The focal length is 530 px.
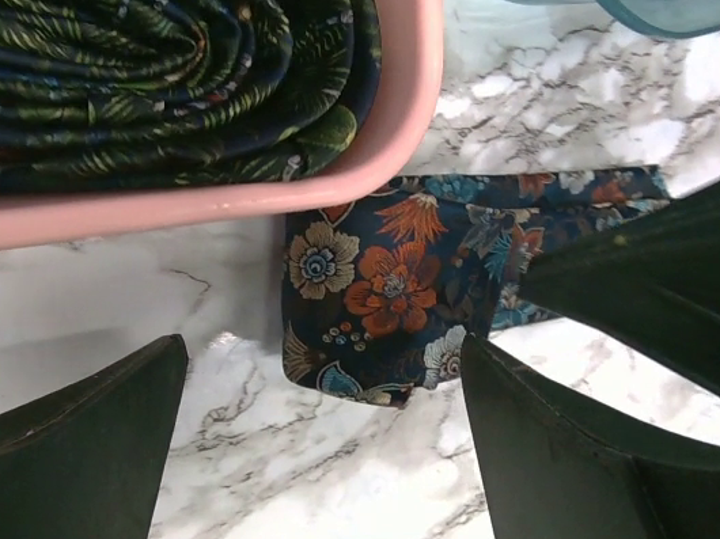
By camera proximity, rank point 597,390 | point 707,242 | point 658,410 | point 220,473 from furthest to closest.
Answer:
point 658,410
point 597,390
point 220,473
point 707,242

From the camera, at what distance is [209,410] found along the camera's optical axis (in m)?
0.184

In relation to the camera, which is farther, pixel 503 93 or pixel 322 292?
pixel 503 93

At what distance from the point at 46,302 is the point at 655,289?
177 mm

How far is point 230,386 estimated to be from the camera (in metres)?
0.187

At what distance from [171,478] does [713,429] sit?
41.2 centimetres

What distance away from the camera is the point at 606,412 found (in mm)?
91

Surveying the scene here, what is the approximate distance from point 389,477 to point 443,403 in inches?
1.63

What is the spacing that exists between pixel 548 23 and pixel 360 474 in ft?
0.712

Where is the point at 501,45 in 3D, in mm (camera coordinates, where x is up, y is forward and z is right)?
(96, 230, 61)

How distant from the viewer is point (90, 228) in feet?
0.258

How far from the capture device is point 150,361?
0.400 feet

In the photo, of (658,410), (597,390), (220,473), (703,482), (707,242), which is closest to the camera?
(703,482)

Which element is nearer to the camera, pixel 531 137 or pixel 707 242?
pixel 707 242

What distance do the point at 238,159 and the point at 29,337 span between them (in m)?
0.102

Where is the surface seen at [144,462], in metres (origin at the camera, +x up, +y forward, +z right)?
(-0.044, 0.117, -0.049)

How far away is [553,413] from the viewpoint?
0.292ft

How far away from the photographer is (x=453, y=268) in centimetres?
17.3

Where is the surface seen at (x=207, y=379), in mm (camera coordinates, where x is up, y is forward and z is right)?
(-38, 182, -53)

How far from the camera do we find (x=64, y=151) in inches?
3.25

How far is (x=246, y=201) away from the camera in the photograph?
0.092 metres

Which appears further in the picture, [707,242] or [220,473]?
[220,473]

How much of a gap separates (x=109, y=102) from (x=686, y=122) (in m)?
0.334
